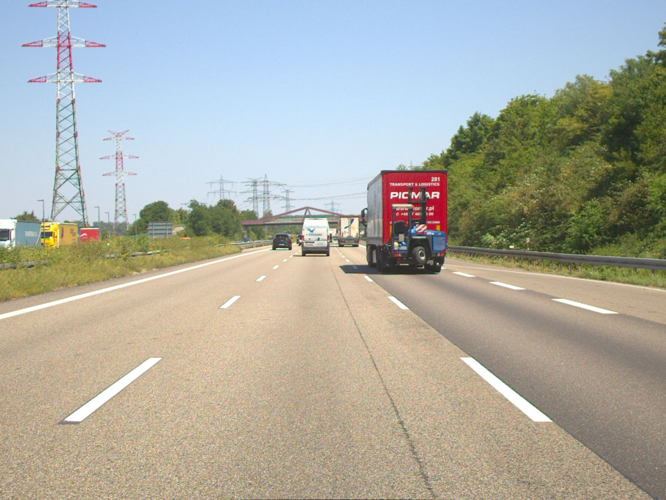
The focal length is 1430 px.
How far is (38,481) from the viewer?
882 cm

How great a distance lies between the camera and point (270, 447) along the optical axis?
1022 cm

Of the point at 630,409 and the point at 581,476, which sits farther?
the point at 630,409

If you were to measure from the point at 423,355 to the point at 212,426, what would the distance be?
22.9 feet

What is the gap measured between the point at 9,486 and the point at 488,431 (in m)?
3.97

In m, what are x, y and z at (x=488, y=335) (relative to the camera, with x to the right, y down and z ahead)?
(2.30, 1.26, 21.22)

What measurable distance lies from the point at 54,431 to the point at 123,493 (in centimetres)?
277

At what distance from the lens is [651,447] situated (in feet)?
33.3

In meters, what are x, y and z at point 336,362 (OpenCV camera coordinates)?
(0.04, 1.32, 16.83)

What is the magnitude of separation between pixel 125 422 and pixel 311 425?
1.51 m

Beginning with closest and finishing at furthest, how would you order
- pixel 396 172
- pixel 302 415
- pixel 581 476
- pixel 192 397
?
pixel 581 476
pixel 302 415
pixel 192 397
pixel 396 172

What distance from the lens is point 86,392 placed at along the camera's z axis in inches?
539

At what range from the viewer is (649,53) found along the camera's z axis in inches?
2956

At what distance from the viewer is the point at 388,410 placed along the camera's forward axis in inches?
485

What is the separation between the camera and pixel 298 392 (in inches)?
535

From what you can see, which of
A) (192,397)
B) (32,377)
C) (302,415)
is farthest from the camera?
(32,377)

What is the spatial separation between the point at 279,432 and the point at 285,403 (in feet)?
5.97

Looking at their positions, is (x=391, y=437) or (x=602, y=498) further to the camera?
(x=391, y=437)

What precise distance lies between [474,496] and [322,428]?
10.4 feet

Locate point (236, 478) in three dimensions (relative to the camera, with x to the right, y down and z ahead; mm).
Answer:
(-597, 1406, 8825)

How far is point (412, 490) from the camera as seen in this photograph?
848cm

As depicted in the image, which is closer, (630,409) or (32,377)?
(630,409)

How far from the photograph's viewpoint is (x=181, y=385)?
1420 cm
